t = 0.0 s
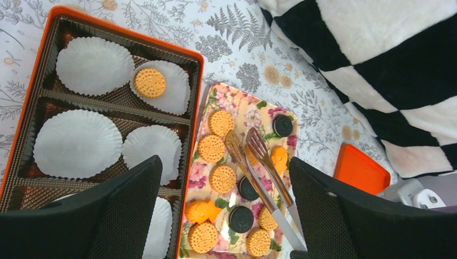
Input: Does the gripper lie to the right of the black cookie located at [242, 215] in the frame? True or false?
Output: false
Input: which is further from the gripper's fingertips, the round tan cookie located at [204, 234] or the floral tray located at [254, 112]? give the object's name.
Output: floral tray
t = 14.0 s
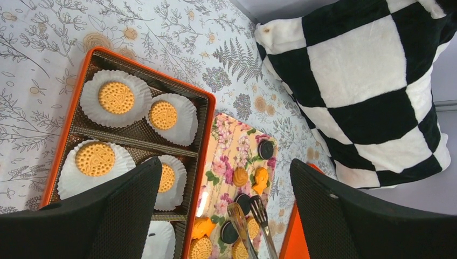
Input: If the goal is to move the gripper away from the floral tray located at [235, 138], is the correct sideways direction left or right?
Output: left
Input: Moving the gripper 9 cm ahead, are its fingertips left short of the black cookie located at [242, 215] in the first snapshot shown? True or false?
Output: false
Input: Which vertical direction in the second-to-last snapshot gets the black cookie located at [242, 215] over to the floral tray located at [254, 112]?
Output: up
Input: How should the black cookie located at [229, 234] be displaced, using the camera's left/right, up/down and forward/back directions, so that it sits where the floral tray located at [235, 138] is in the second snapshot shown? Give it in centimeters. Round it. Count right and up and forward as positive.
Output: (1, 19, 4)
